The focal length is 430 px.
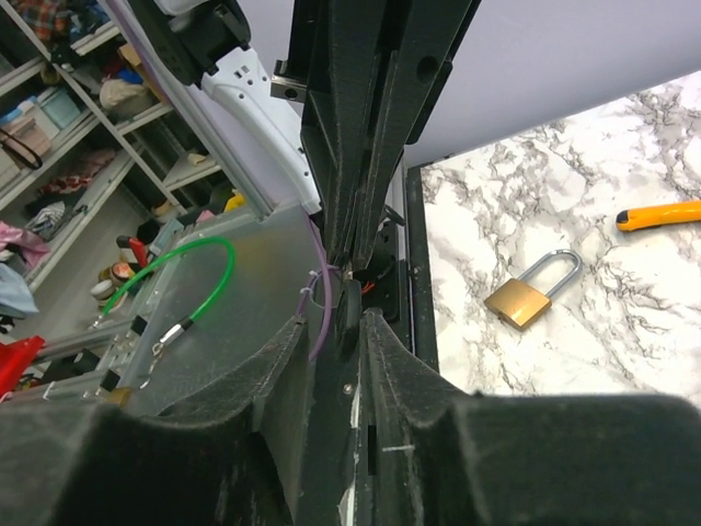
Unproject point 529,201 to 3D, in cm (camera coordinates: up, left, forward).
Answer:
(8.9, -24.1, 58.6)

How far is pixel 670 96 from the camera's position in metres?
0.607

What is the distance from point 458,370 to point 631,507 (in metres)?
0.446

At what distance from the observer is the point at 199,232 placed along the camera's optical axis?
96.2 cm

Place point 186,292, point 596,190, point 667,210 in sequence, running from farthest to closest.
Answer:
point 186,292 → point 596,190 → point 667,210

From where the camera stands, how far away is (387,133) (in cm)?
16.1

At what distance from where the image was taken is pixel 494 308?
47.5 centimetres

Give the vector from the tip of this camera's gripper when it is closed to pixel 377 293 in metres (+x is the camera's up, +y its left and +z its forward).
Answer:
(-0.017, -0.037, 0.428)

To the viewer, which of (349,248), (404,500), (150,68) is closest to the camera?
(404,500)

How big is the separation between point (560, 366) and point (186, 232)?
2.763ft

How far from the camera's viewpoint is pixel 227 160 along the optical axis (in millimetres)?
807

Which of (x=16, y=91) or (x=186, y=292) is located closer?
(x=186, y=292)

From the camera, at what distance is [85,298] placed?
2385 mm

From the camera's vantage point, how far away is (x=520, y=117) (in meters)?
0.737

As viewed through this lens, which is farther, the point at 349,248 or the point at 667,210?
the point at 667,210

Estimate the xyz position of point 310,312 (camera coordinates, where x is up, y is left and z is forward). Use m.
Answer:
(-0.067, 0.062, 0.618)

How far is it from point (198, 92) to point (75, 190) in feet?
7.043

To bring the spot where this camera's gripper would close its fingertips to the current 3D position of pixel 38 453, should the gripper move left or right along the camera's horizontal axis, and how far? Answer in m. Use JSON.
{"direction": "left", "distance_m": 0.018}

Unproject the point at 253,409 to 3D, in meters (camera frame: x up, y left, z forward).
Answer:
(-0.024, 0.017, 0.072)

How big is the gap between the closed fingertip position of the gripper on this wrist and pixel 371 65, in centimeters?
9.3

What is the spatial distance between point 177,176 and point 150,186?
0.356m

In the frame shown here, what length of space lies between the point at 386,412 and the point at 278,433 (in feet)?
0.101

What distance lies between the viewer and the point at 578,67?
676 millimetres

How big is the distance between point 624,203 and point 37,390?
0.991 meters

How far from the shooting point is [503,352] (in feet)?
1.471

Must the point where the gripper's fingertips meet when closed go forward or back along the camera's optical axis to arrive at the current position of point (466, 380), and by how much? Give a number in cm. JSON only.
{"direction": "forward", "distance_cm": 29.6}

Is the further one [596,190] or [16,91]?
[16,91]
